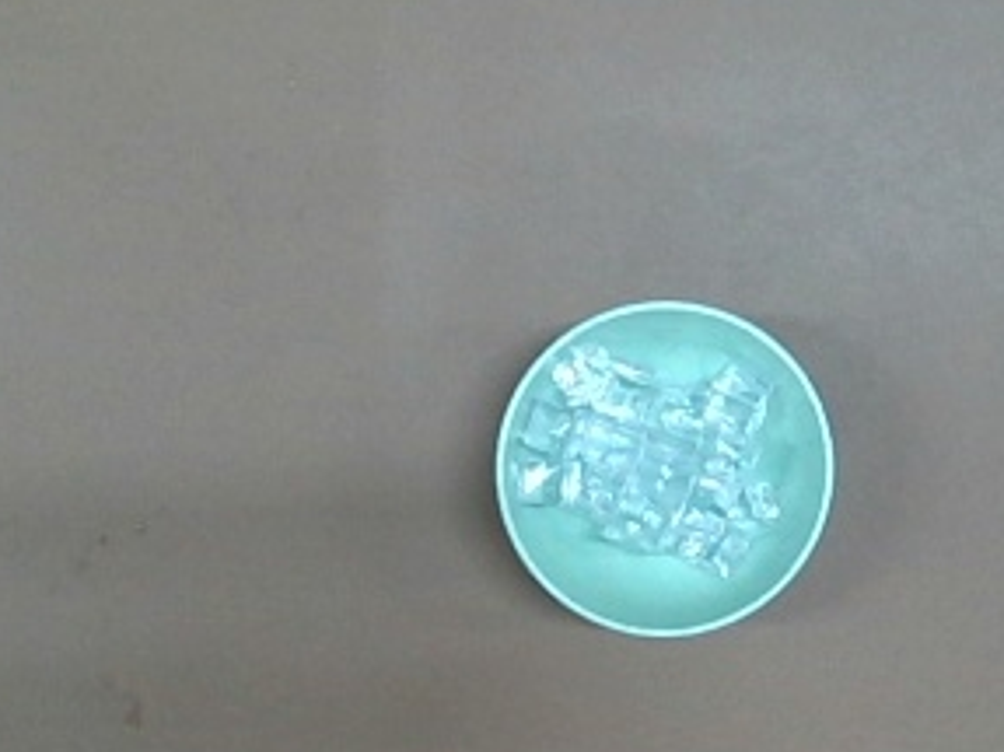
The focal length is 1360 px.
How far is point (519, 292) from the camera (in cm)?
58.2
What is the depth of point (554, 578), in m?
0.559
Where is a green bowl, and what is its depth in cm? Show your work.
Position in the image: (652, 596)
Opposite edges: (666, 302), (666, 634)
Size in pixels = 634 - 302 = 332 px
Physical size ≈ 13.7 cm
Distance from the camera = focal length × physical size / size in pixels = 1360 × 13.7 / 332 = 56.1 cm
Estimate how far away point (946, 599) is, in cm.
60.5
